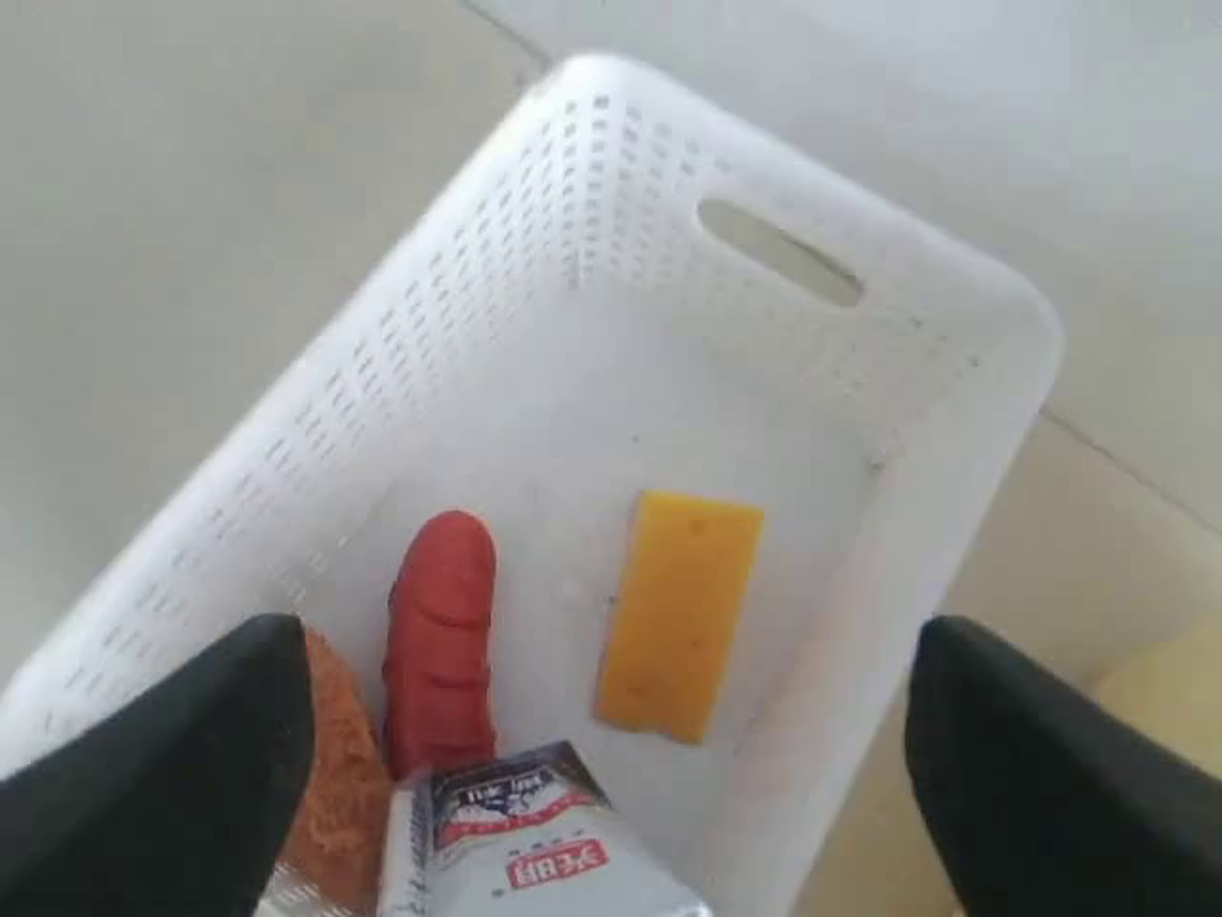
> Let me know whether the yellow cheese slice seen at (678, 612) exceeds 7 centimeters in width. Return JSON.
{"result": false}
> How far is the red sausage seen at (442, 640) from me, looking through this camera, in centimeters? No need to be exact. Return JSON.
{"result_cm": 25}
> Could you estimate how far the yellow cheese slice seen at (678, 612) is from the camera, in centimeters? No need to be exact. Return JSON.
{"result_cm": 25}
